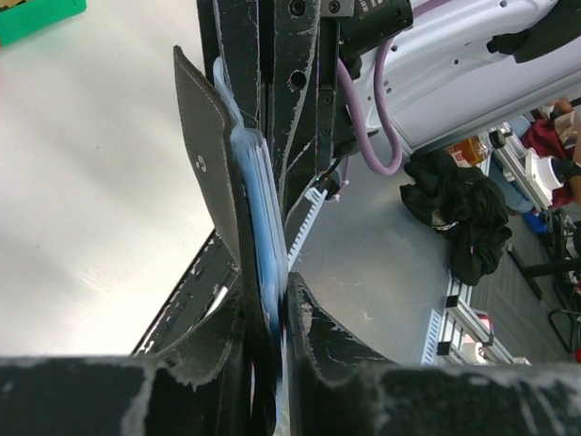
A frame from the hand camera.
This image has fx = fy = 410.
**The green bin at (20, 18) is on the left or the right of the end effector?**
left

